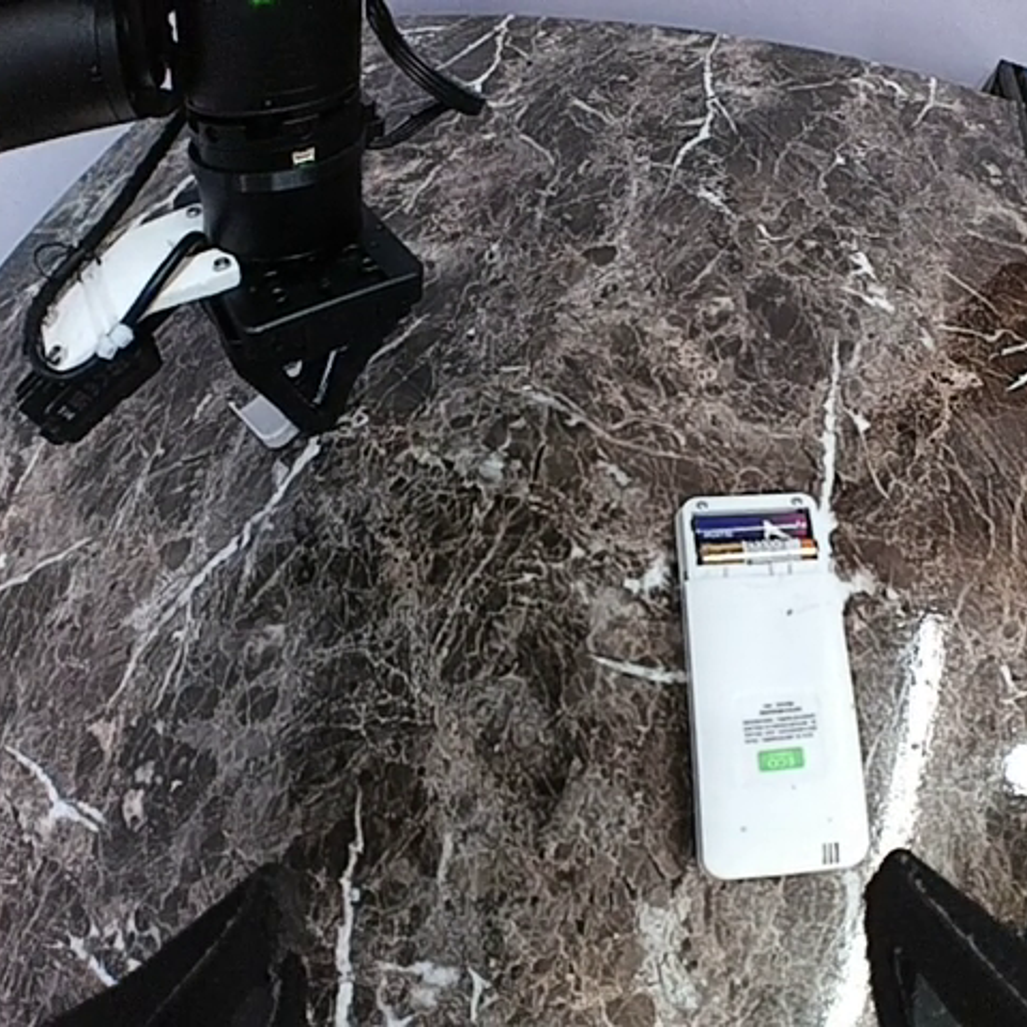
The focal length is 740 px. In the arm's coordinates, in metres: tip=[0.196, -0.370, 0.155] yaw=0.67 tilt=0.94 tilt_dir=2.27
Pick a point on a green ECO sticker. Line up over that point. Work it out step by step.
Green ECO sticker: pixel (775, 760)
Spot straight below the gripper: (605, 901)
Offset right in the image ~ 0.056 m
Offset up in the image ~ 0.041 m
Image right, in the arm's axes = (cos(yaw), sin(yaw)) = (cos(0.67), sin(0.67)) = (0.784, 0.621)
Image up, in the arm's axes = (-sin(yaw), cos(yaw)) = (-0.621, 0.784)
Move = offset right * image right + offset up * image up = 0.056 * (0.784, 0.621) + 0.041 * (-0.621, 0.784) = (0.018, 0.067) m
New position = tip + move = (0.196, -0.370) + (0.018, 0.067) = (0.214, -0.303) m
Length of the move = sqrt(0.018**2 + 0.067**2) = 0.069 m
Lined up to begin with (within 0.02 m)? 0.069 >= 0.02, so no
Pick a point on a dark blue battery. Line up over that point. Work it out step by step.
Dark blue battery: pixel (709, 525)
Spot straight below the gripper: (605, 901)
Offset right in the image ~ 0.042 m
Offset up in the image ~ 0.129 m
Image right, in the arm's axes = (cos(yaw), sin(yaw)) = (cos(0.67), sin(0.67)) = (0.784, 0.621)
Image up, in the arm's axes = (-sin(yaw), cos(yaw)) = (-0.621, 0.784)
Move = offset right * image right + offset up * image up = 0.042 * (0.784, 0.621) + 0.129 * (-0.621, 0.784) = (-0.047, 0.127) m
New position = tip + move = (0.196, -0.370) + (-0.047, 0.127) = (0.149, -0.243) m
Length of the move = sqrt((-0.047)**2 + 0.127**2) = 0.135 m
Lined up to begin with (within 0.02 m)? 0.135 >= 0.02, so no
